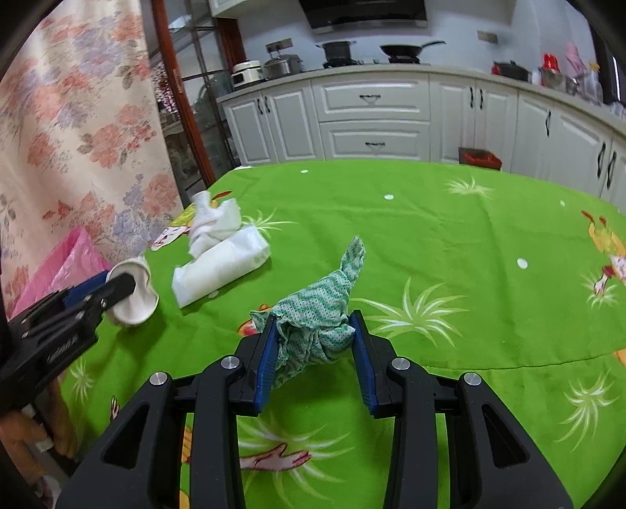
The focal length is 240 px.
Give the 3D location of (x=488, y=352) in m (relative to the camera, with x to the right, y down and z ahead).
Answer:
(0.108, 0.058, 0.113)

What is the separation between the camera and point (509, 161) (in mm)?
1084

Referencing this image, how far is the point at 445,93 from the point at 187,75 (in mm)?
1895

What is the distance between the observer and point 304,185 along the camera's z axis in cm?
31.4

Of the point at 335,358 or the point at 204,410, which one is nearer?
the point at 204,410

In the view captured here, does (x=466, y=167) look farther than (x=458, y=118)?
No

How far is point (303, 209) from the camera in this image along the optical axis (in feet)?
0.878

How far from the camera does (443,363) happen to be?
118 millimetres

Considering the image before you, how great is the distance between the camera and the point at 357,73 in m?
1.122

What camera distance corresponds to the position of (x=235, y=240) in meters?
0.204

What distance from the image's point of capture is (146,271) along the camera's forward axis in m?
0.163

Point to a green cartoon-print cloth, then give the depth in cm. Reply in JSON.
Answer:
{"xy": [449, 219], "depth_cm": 20.9}

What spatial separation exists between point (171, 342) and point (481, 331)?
231mm

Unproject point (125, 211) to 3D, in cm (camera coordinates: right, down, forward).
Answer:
(-47.6, -11.9, 45.9)

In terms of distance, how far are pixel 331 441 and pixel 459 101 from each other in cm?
160.0

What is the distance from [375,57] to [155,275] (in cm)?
197.0

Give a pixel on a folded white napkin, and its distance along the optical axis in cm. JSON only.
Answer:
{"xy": [222, 269], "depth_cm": 19.2}

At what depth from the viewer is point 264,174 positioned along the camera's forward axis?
37.2 cm

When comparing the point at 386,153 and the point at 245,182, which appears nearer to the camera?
the point at 245,182
